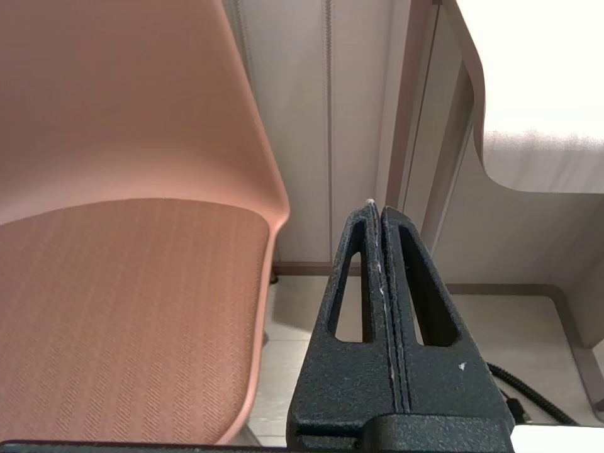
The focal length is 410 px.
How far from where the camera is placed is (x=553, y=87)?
8.78 inches

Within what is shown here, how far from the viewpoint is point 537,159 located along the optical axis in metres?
0.238

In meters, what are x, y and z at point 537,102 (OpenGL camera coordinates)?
(0.135, 0.071, -0.224)

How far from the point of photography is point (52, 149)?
567mm

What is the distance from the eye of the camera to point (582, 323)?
0.945 meters

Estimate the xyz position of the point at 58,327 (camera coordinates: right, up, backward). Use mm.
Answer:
(-266, -112, -477)

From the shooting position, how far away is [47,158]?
0.572 meters

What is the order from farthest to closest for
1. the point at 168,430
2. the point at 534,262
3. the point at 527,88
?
1. the point at 534,262
2. the point at 168,430
3. the point at 527,88

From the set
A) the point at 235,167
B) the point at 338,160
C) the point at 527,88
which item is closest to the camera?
the point at 527,88

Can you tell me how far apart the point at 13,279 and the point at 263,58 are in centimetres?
46.3

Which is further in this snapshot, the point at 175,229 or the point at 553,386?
the point at 553,386

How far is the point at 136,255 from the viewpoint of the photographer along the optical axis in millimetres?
526

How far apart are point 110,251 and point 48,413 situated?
18.9 cm

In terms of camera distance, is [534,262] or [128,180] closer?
[128,180]

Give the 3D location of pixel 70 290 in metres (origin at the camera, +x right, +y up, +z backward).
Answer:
(-0.268, -0.076, -0.505)

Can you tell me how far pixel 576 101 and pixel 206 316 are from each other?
39.6 cm

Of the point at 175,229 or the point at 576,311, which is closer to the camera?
the point at 175,229

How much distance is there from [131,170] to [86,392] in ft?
0.959

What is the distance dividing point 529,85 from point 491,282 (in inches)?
36.26

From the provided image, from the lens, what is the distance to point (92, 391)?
427 millimetres

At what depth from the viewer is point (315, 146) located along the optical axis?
2.675 ft

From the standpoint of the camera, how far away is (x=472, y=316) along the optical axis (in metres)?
1.023

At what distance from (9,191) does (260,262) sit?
0.357 meters
